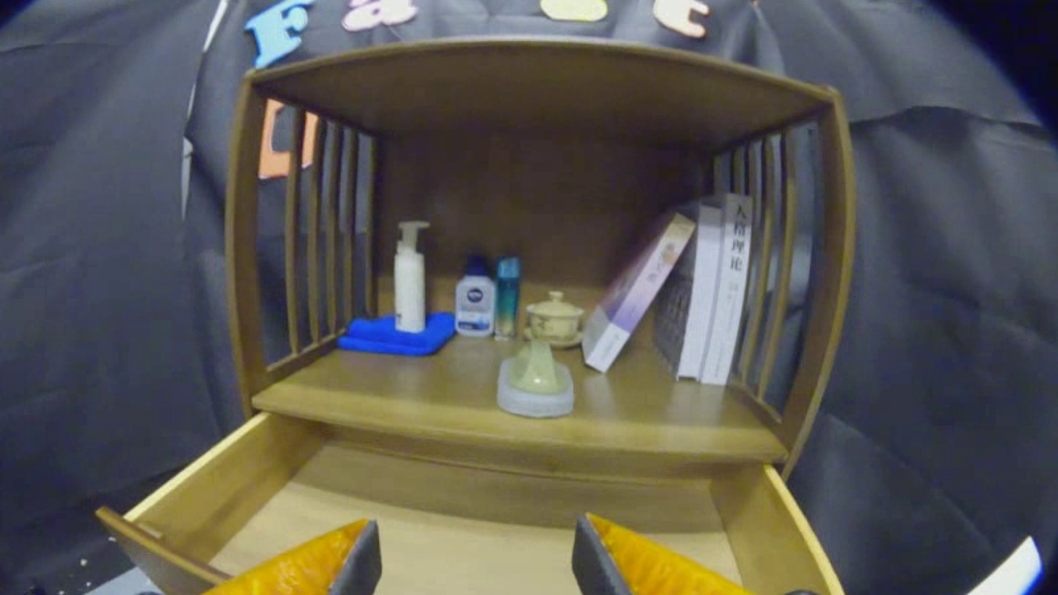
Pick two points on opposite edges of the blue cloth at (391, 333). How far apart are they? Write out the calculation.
True span ≈ 15.3 cm
Endpoints: (346, 333), (453, 333)
Span in pixels = 453 − 346 = 107 px
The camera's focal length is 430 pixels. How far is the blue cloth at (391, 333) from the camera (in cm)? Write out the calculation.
Depth = focal length × true span / span in pixels = 430 × 15.3 / 107 = 61.5 cm
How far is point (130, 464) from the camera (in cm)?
86.5
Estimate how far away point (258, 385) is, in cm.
40.5
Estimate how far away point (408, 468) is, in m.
0.478
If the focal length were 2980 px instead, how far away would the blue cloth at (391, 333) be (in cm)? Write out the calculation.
Depth = focal length × true span / span in pixels = 2980 × 15.3 / 107 = 426.1 cm
